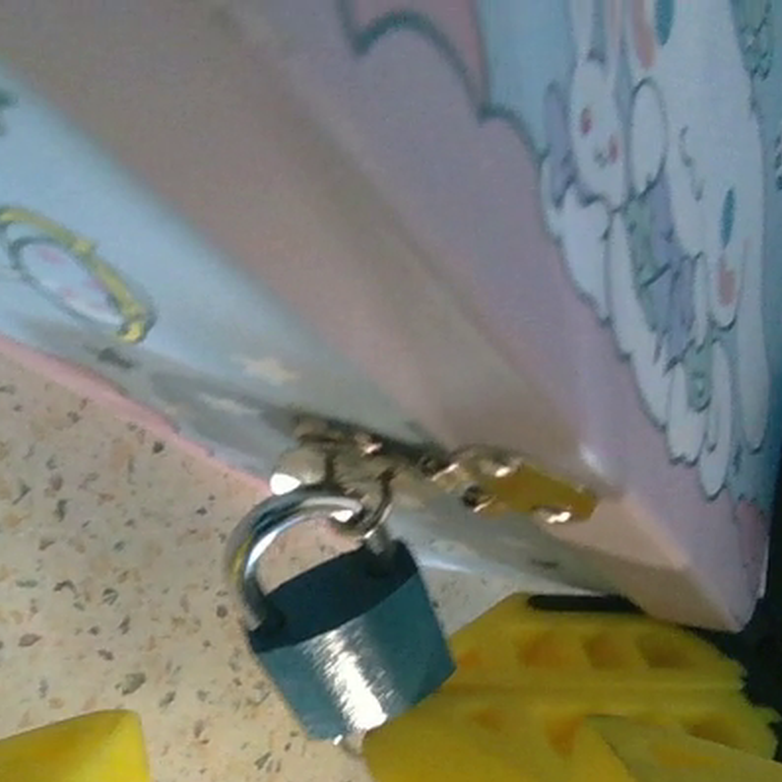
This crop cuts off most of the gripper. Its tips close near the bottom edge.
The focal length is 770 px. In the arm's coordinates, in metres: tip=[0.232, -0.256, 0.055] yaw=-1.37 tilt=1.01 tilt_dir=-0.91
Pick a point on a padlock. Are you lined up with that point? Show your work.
Padlock: at (339, 635)
Where the gripper would land if lowered vertically: (120, 677)
Error right in the picture ≈ 0.000 m
Error up in the picture ≈ 0.014 m
Picture right, in the arm's axes = (cos(yaw), sin(yaw)) = (cos(-1.37), sin(-1.37)) = (0.199, -0.980)
Picture up, in the arm's axes = (-sin(yaw), cos(yaw)) = (0.980, 0.199)
Move = error right × picture right + error up × picture up = 0.000 × (0.199, -0.980) + 0.014 × (0.980, 0.199) = (0.014, 0.003) m
Target = tip + move = (0.232, -0.256) + (0.014, 0.003) = (0.246, -0.253) m
Distance to move = √(0.014² + 0.003²) = 0.014 m
Lined up (within 0.02 m)? 0.014 < 0.02, so yes
